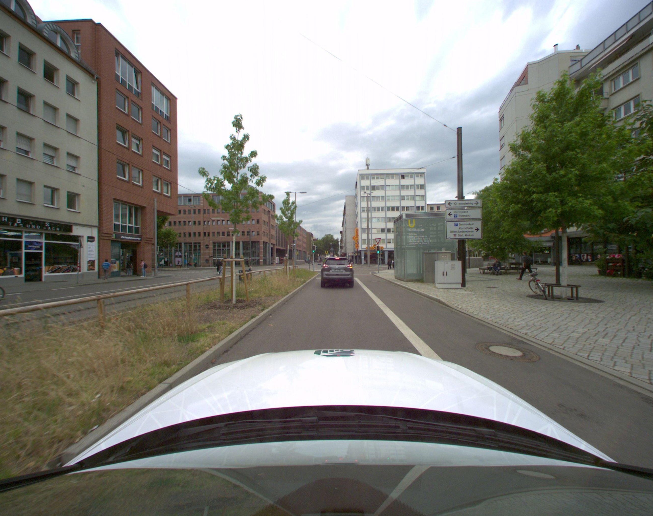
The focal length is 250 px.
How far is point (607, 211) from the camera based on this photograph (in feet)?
25.4

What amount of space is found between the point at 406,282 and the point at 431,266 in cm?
177

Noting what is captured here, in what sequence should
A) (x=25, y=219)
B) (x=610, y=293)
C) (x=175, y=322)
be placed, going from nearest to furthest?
(x=175, y=322)
(x=610, y=293)
(x=25, y=219)

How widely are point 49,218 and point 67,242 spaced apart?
2.16m

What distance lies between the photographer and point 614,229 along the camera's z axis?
33.8 feet

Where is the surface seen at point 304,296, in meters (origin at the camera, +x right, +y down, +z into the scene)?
(-0.91, 1.58, 10.18)

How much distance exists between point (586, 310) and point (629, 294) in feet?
15.5

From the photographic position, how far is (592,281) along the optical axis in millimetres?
12855

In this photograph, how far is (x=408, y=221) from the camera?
15.7 meters

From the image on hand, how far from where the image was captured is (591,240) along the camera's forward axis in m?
11.3

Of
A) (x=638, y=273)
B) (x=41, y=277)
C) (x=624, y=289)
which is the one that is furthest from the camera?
(x=41, y=277)

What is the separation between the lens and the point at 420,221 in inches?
615

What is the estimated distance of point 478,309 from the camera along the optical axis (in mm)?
7117

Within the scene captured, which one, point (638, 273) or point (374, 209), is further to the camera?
point (374, 209)

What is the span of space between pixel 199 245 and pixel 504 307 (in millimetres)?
73807

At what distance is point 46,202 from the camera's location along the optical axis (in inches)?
724

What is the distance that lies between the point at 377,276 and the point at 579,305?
619 inches

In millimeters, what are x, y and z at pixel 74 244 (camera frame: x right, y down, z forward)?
(-19778, -1073, 19606)

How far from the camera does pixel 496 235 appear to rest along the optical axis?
18973 mm

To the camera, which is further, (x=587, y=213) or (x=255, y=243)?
(x=255, y=243)

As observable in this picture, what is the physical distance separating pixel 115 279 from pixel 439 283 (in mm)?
25090

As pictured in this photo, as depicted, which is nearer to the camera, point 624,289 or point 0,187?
point 624,289

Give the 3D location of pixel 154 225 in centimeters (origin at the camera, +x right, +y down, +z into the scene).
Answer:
(-1846, -343, 2658)
